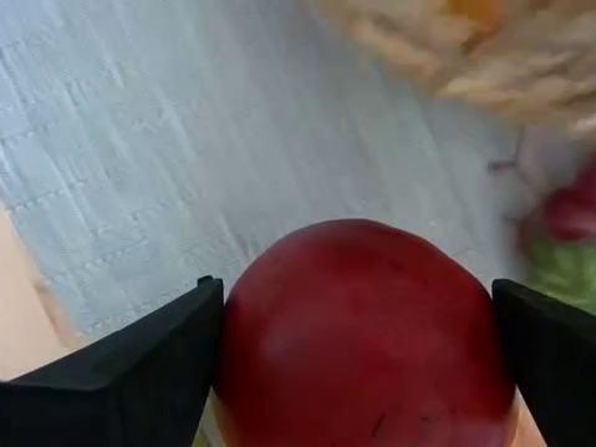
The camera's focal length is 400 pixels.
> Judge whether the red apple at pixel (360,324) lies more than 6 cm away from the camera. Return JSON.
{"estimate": true}
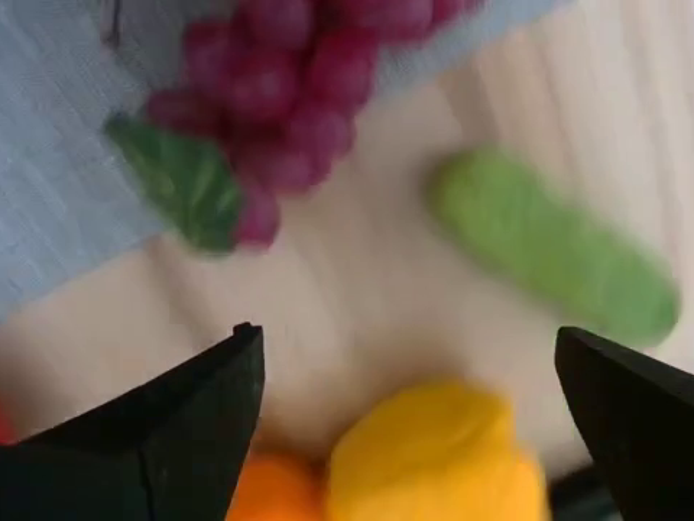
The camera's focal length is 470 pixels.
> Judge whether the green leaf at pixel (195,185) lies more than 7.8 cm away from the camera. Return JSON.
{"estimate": true}
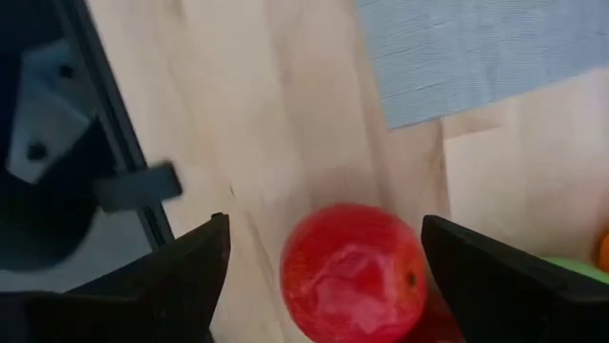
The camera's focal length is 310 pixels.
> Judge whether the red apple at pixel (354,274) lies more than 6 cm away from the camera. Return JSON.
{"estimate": true}
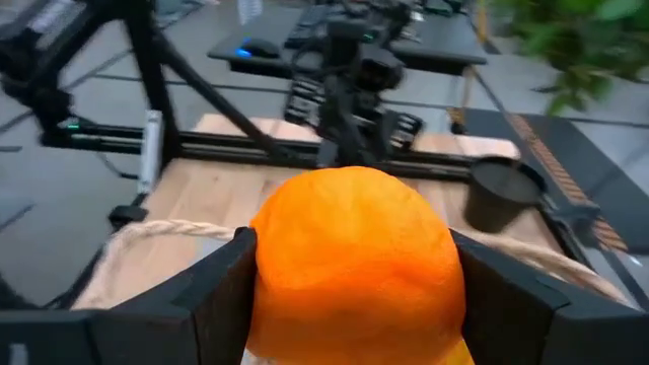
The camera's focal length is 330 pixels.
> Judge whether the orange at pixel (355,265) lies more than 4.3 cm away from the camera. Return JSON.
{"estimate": true}
